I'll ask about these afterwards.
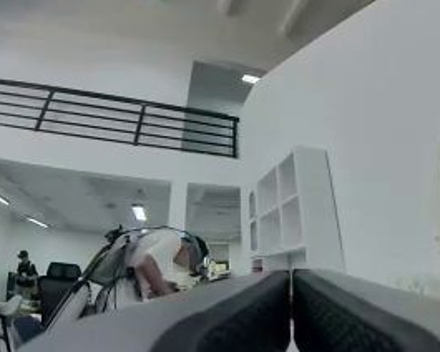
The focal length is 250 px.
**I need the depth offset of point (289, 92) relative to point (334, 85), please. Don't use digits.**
Seventy-five centimetres.

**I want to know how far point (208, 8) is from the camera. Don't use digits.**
Four hundred eighty-eight centimetres.

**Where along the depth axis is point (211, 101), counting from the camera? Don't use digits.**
Four hundred eighty centimetres.

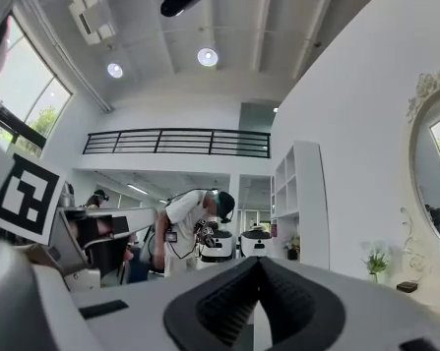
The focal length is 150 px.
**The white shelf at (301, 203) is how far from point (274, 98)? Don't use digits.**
Four hundred forty-nine centimetres.

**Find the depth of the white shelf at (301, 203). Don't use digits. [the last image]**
Ninety-nine centimetres.

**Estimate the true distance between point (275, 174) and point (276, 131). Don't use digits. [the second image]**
One hundred seventy centimetres.

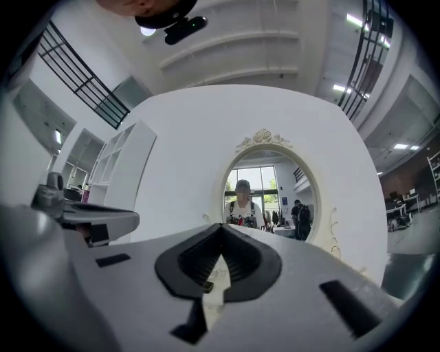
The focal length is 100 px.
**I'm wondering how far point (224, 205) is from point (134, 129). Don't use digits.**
Ninety-eight centimetres.

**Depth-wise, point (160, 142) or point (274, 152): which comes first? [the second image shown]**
Point (274, 152).

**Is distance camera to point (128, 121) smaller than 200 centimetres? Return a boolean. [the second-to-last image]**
False

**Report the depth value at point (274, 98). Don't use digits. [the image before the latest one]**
Four hundred thirty-six centimetres.

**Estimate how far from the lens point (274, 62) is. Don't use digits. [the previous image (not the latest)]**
Four hundred ten centimetres.

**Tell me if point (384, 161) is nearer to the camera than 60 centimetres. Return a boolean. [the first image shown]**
False

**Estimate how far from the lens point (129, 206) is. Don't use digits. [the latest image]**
Sixty-five centimetres.

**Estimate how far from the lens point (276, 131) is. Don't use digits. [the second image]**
Three hundred eleven centimetres.

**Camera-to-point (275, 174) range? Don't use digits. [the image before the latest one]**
One hundred eighty-five centimetres.

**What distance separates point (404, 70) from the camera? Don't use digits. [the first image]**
Ninety-three centimetres.

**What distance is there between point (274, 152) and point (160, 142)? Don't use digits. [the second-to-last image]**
Three hundred eleven centimetres.

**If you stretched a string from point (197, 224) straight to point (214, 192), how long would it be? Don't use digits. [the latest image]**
Twenty centimetres.

